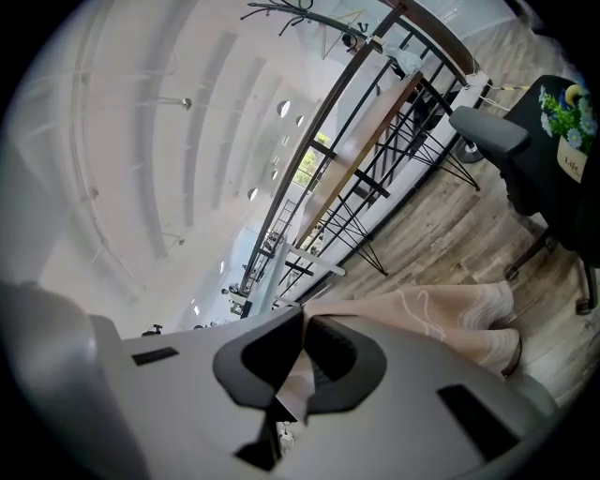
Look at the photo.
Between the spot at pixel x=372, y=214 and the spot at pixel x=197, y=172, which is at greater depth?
the spot at pixel x=197, y=172
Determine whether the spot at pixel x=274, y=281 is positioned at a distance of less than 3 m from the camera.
yes
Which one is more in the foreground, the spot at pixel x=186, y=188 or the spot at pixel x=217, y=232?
the spot at pixel x=186, y=188
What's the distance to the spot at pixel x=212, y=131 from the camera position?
2.9 m
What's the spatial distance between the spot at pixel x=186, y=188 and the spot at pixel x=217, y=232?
1.7 m
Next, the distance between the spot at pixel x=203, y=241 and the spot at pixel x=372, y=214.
4.7 m
